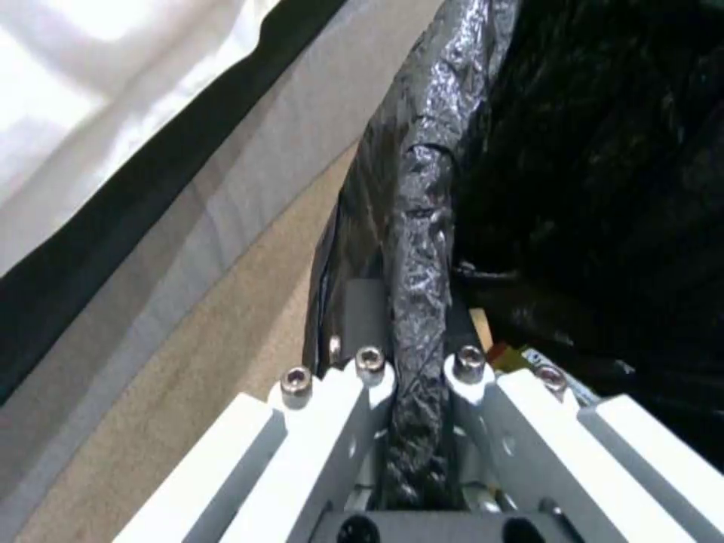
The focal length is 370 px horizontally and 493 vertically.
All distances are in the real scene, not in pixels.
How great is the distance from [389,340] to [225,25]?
0.27 metres

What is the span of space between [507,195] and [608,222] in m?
0.06

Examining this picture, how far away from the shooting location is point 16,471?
1.241 feet

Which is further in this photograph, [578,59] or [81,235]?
[81,235]

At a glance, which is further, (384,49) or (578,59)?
(384,49)

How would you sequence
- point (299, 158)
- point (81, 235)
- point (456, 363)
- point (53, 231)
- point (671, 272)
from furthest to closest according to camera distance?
point (299, 158)
point (81, 235)
point (53, 231)
point (671, 272)
point (456, 363)

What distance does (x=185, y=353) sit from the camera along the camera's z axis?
490mm

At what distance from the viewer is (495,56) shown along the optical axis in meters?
0.11

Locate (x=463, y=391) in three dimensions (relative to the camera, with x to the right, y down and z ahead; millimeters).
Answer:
(24, 21, 86)

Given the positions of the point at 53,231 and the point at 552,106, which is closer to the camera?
the point at 552,106

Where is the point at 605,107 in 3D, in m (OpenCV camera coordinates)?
(0.122, -0.061, 0.182)

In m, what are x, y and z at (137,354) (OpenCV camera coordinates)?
(-0.285, 0.081, 0.465)

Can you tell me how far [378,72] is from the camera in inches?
24.84

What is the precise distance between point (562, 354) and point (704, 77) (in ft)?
0.43

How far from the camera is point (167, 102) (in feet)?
0.87

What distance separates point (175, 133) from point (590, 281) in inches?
13.37

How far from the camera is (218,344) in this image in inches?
19.61

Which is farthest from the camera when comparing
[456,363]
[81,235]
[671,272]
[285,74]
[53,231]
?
[285,74]

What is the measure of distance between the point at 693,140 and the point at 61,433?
1.901 ft

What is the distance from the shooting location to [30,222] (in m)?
0.21

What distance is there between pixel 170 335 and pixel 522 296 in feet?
1.48

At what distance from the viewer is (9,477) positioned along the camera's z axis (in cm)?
37.4

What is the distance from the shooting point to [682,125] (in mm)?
172
